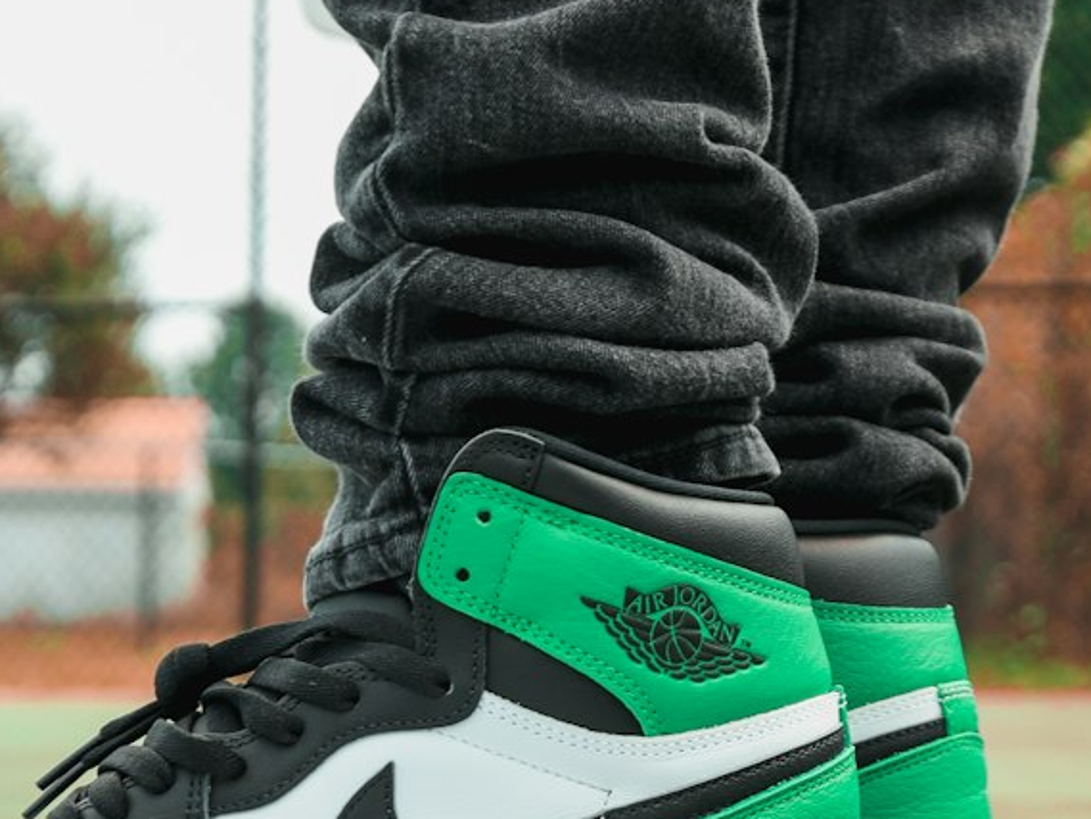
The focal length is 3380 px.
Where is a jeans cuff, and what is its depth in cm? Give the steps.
Location: (407, 528)
Edges: (305, 570), (766, 444)
Apparent size = sqrt((766 - 305)**2 + (570 - 444)**2) = 478 px
Real size ~ 13.1 cm
Distance = focal length * real size / apparent size = 3380 * 13.1 / 478 = 92.6 cm
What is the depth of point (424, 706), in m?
0.91
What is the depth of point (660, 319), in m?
0.89
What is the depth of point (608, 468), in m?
0.90
